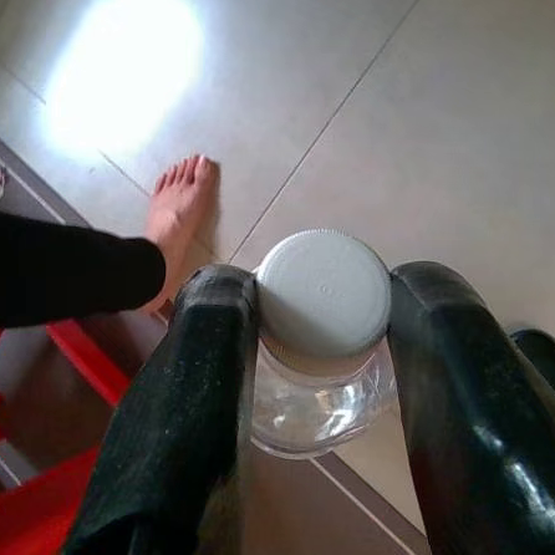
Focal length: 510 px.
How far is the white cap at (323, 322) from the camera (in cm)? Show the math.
Real size ≈ 2.7 cm
Edge pixels: (323, 230), (323, 376)
Size in pixels = 376 − 230 = 146 px
Distance = focal length × real size / size in pixels = 510 × 2.7 / 146 = 9.4 cm
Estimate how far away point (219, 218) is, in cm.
71.7
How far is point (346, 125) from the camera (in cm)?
64.8
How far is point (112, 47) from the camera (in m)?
0.777
